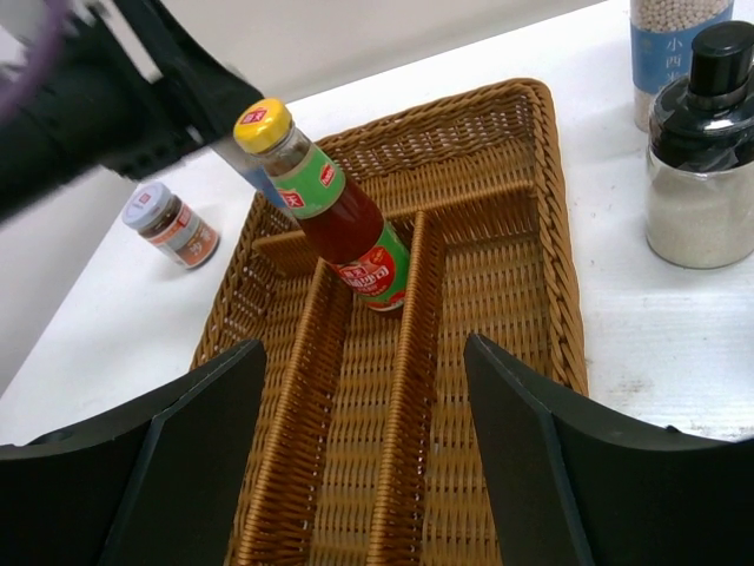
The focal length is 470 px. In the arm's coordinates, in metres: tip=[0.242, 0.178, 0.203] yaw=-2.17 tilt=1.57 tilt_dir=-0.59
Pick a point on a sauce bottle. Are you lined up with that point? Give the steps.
Sauce bottle: pixel (342, 221)
Going straight down, the gripper lands at: (510, 491)
Gap right in the picture ≈ -0.049 m
Gap up in the picture ≈ 0.140 m
Picture right, in the arm's axes = (cos(yaw), sin(yaw)) = (cos(-2.17), sin(-2.17)) = (-0.564, -0.826)
Picture up, in the arm's axes = (-sin(yaw), cos(yaw)) = (0.826, -0.564)
Move = gap right × picture right + gap up × picture up = -0.049 × (-0.564, -0.826) + 0.140 × (0.826, -0.564) = (0.143, -0.038) m
Target = tip + move = (0.242, 0.178) + (0.143, -0.038) = (0.385, 0.140) m
Length of the move = √(0.143² + (-0.038)²) = 0.148 m
Lined up (within 0.02 m)? 0.148 ≥ 0.02, so no
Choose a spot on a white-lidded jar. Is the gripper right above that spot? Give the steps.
White-lidded jar: pixel (156, 212)
Going straight down, the gripper lands at: (510, 491)
Gap right in the picture ≈ -0.308 m
Gap up in the picture ≈ 0.306 m
Picture right, in the arm's axes = (cos(yaw), sin(yaw)) = (cos(-2.17), sin(-2.17)) = (-0.564, -0.826)
Picture up, in the arm's axes = (-sin(yaw), cos(yaw)) = (0.826, -0.564)
Move = gap right × picture right + gap up × picture up = -0.308 × (-0.564, -0.826) + 0.306 × (0.826, -0.564) = (0.426, 0.082) m
Target = tip + move = (0.242, 0.178) + (0.426, 0.082) = (0.668, 0.260) m
Length of the move = √(0.426² + 0.082²) = 0.434 m
Lined up (within 0.02 m)? 0.434 ≥ 0.02, so no
